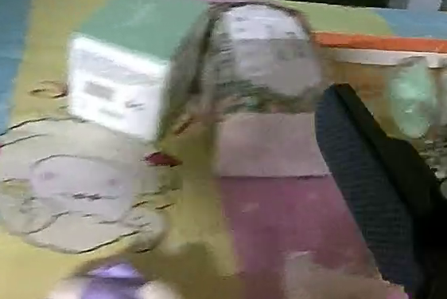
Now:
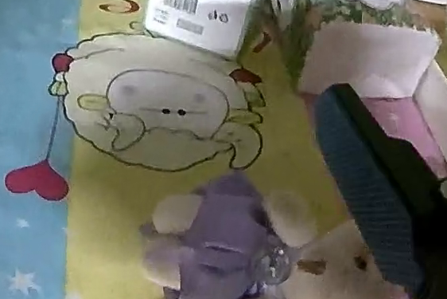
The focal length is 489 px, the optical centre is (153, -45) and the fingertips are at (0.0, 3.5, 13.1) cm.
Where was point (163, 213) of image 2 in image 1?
[59, 292]
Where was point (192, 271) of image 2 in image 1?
out of view
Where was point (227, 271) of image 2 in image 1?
out of view
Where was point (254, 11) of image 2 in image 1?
[174, 96]
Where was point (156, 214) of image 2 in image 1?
[53, 293]
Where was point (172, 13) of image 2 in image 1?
[93, 101]
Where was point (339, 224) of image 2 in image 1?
out of view
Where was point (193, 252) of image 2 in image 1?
out of view
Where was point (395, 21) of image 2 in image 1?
[305, 108]
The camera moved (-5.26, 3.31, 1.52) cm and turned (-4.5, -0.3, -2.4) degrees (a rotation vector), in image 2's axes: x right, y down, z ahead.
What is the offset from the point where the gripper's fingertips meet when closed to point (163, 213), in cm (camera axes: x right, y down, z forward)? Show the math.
In image 1: (59, 292)
Lens distortion: too large to triangulate
Depth ~ 17.6 cm
Right of the camera ~ 0.4 cm
Down from the camera ~ 10.3 cm
From the fingertips = (right, down, depth) - fingertips = (0.4, 10.3, 17.6) - (0.0, 3.5, 13.1) = (0.4, 6.8, 4.5) cm
If I closed now, would that point be between the fingertips? no
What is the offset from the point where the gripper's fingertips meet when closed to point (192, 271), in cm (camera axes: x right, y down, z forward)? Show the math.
In image 1: out of view, so can't triangulate
Depth ~ 14.5 cm
Right of the camera ~ 1.4 cm
Down from the camera ~ 11.0 cm
From the fingertips = (right, down, depth) - fingertips = (1.4, 11.0, 14.5) - (0.0, 3.5, 13.1) = (1.4, 7.5, 1.4) cm
If I closed now, would that point be between the fingertips? no
